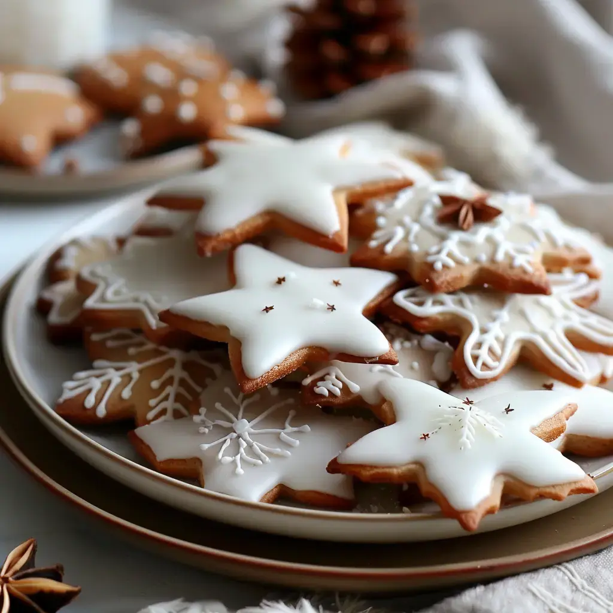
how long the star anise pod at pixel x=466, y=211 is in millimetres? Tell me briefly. I'd put the star anise pod at pixel x=466, y=211 at 21 mm.
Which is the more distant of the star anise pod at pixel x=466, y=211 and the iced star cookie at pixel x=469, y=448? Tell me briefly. The star anise pod, by depth.
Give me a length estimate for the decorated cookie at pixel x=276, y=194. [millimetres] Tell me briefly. That's around 88 mm.
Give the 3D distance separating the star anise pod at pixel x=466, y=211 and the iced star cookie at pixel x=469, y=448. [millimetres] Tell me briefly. 95 mm or so.
